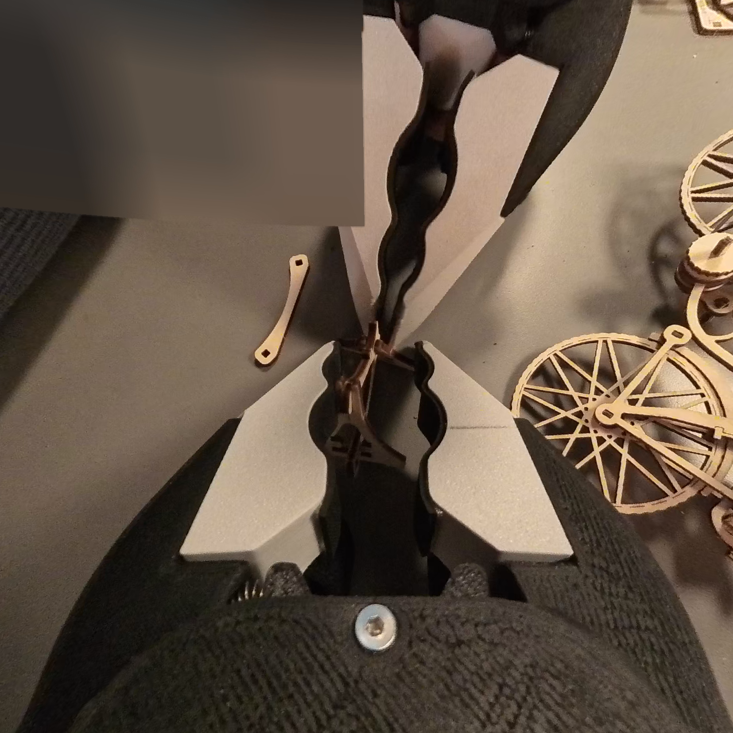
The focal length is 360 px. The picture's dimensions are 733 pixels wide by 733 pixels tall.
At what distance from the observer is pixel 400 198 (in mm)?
184

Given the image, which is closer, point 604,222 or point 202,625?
point 202,625

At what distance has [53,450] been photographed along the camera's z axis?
0.516 ft

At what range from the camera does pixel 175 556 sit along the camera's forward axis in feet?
0.21

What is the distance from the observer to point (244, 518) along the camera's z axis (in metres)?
0.07

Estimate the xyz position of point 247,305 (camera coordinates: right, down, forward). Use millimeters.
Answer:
(-56, -28, 172)

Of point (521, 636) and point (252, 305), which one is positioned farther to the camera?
point (252, 305)

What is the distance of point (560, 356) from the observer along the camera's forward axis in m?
0.14

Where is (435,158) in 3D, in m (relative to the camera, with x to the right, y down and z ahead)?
(0.037, -0.108, 0.190)

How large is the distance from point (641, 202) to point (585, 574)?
0.18m

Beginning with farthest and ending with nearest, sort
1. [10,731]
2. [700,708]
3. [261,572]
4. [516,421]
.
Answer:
[10,731]
[516,421]
[261,572]
[700,708]

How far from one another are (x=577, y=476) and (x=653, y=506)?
0.06 m

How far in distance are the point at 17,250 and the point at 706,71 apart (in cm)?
36.5

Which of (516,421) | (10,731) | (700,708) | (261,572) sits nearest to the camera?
(700,708)

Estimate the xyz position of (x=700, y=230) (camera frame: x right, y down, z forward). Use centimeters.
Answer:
(13.1, -5.3, 13.7)

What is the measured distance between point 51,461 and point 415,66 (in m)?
0.20

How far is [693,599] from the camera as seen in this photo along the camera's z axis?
0.11 meters

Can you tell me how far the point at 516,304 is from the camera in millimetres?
158

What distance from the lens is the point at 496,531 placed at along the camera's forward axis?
0.07 metres

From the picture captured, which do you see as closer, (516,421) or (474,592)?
(474,592)

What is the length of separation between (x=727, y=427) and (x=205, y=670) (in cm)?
15.2

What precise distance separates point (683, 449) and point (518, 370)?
0.06m

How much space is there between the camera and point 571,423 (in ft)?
0.45
